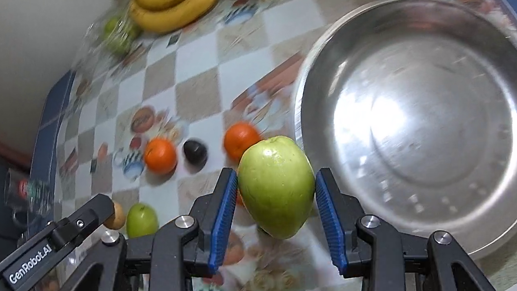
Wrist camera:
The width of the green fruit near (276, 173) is 0.036 m.
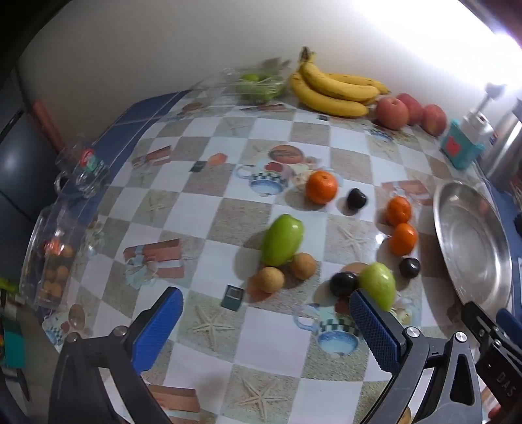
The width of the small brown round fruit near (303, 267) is 0.024 m.
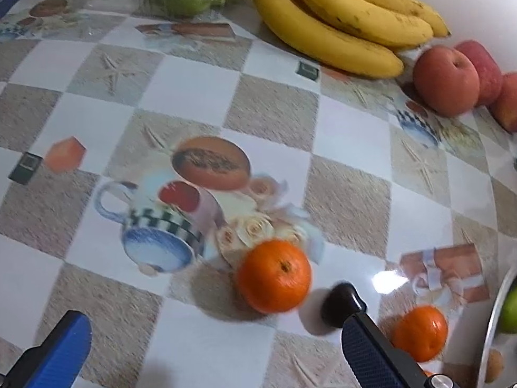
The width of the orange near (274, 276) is 0.037 m.
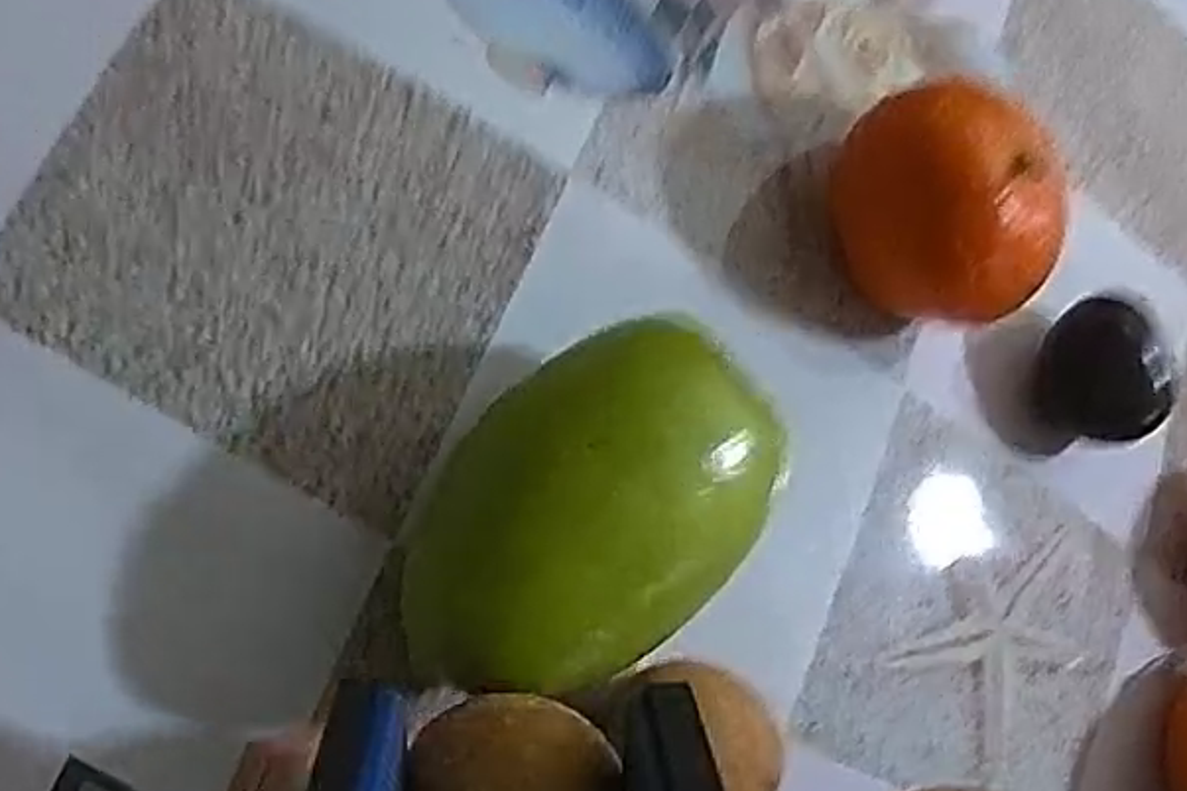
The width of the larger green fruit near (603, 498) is 0.035 m.
